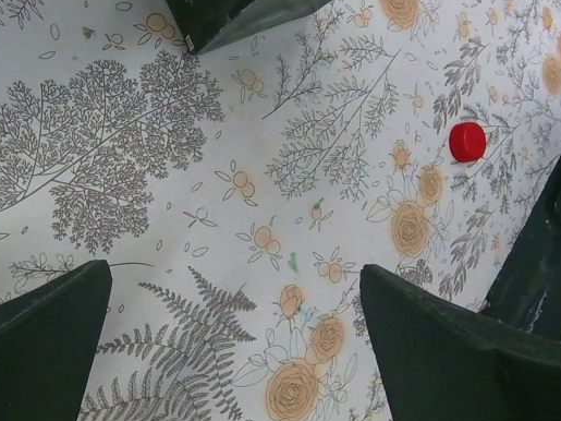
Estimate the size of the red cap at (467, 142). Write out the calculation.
Real span: about 3.1 cm
Edge pixels: (467, 122), (467, 161)
Span in pixels = 161 - 122 = 39 px
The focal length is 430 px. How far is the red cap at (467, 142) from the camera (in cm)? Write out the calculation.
Depth = focal length * real span / span in pixels = 430 * 3.1 / 39 = 34.2 cm
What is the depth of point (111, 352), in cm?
21.3
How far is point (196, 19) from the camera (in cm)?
20.9
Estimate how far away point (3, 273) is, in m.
0.191
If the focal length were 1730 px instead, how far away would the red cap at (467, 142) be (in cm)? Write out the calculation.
Depth = focal length * real span / span in pixels = 1730 * 3.1 / 39 = 137.5 cm
